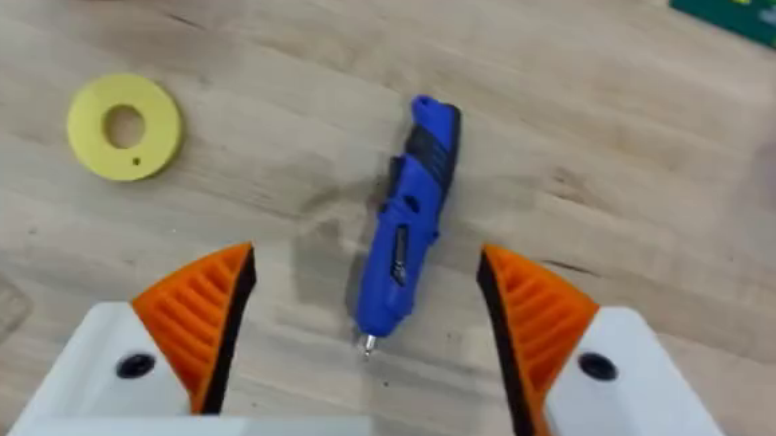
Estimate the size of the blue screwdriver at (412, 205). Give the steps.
Actual size: about 19.9 cm
Opposite edges: (379, 337), (438, 103)
Apparent size = sqrt((438 - 379)^2 + (337 - 103)^2) = 241 px
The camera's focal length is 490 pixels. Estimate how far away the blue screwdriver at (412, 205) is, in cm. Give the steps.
Depth = focal length * actual size / apparent size = 490 * 19.9 / 241 = 40.5 cm
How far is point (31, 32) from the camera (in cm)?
41.3
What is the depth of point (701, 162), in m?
0.457
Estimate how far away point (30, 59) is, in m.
0.414
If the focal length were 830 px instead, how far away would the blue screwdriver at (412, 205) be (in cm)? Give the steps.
Depth = focal length * actual size / apparent size = 830 * 19.9 / 241 = 68.5 cm
